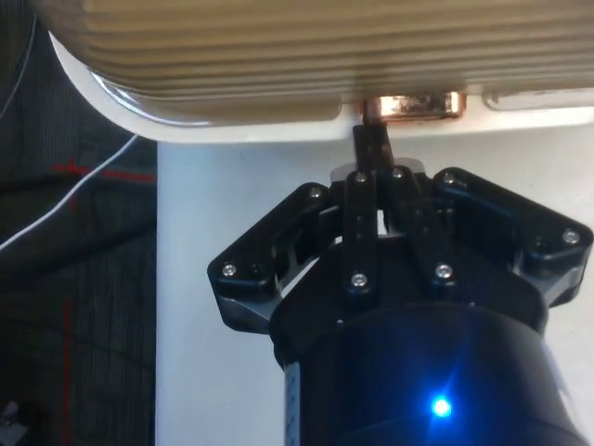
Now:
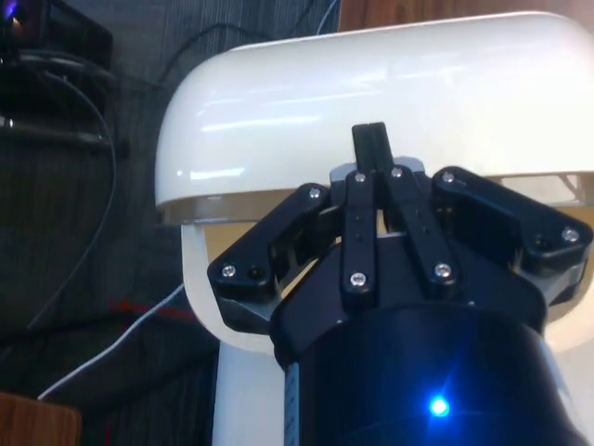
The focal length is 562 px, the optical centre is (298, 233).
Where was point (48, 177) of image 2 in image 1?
out of view
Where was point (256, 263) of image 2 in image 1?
moved
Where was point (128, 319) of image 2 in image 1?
[74, 181]
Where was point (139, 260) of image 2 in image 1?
[81, 111]
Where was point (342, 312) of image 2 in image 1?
moved
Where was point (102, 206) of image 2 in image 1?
[31, 45]
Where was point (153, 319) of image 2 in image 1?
[104, 181]
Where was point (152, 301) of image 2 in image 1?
[101, 160]
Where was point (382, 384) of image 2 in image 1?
on the gripper
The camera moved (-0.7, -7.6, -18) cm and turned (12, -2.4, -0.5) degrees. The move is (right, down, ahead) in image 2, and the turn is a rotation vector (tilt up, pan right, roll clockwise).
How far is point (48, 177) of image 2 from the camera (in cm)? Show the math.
Match in image 1: out of view, so can't triangulate
Depth by eye ≈ 154.1 cm
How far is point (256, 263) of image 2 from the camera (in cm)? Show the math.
Match in image 1: it moved, so can't triangulate
Depth by eye ≈ 16.3 cm
